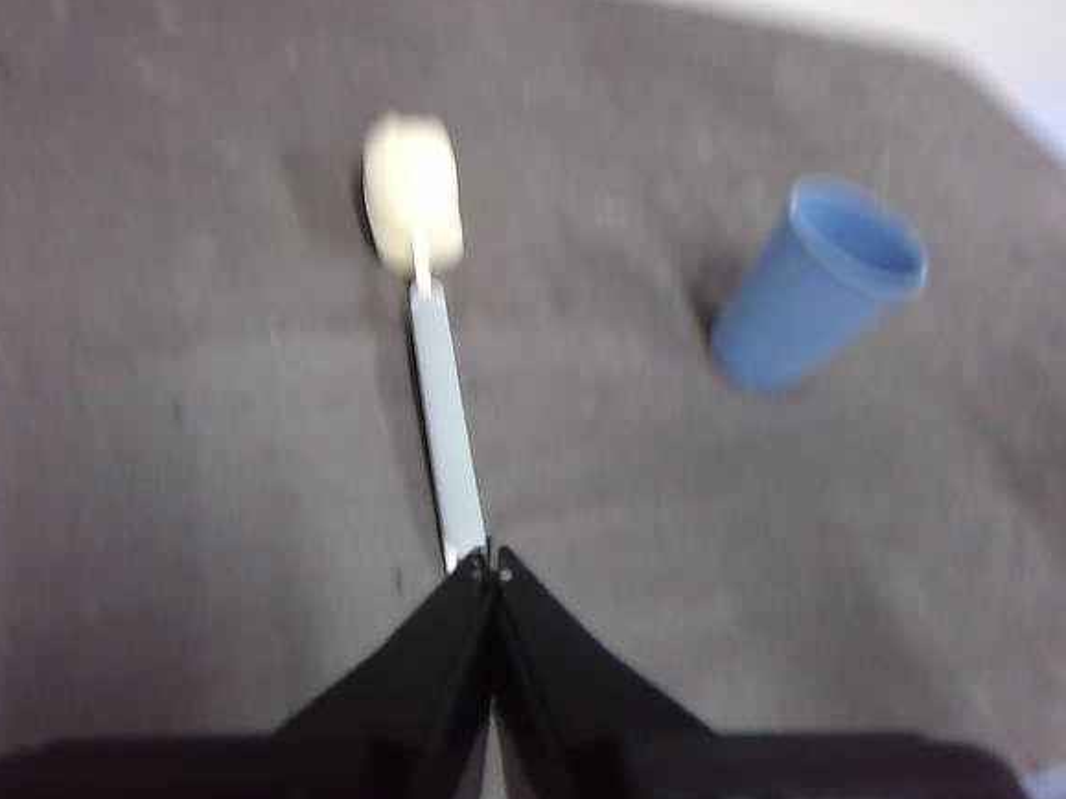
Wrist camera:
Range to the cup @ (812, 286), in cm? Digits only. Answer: 44.4
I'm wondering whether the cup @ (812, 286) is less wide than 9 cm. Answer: Yes.
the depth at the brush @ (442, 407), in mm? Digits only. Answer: 395
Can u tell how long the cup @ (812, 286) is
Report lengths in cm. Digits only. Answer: 12.2
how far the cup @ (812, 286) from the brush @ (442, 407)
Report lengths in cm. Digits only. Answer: 20.9
